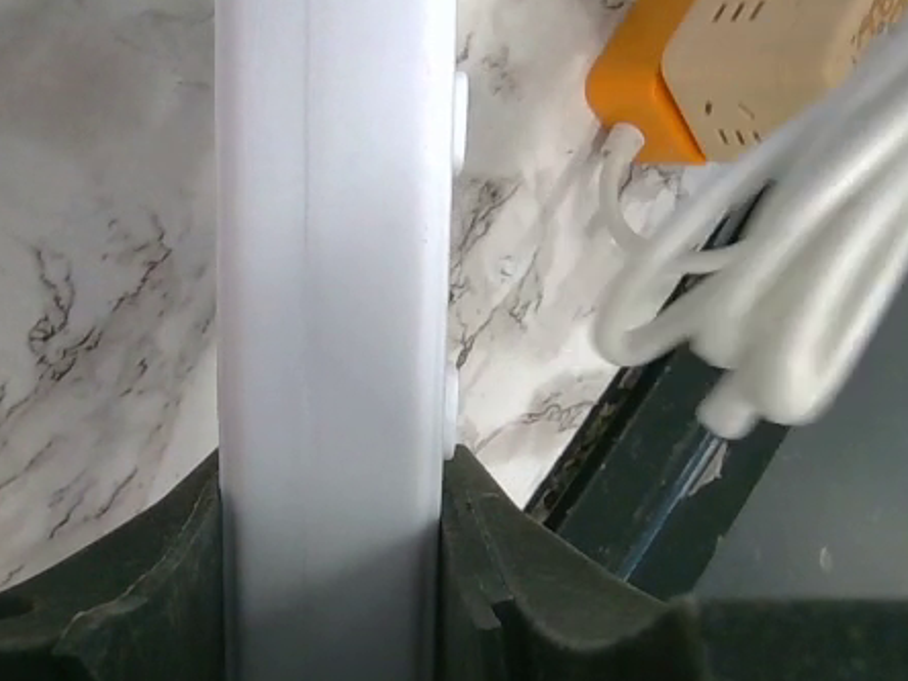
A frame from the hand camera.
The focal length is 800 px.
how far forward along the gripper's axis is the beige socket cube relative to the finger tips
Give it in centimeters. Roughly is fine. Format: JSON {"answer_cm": 15}
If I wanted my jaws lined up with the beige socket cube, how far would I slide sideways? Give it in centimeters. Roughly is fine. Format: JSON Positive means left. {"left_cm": -13}
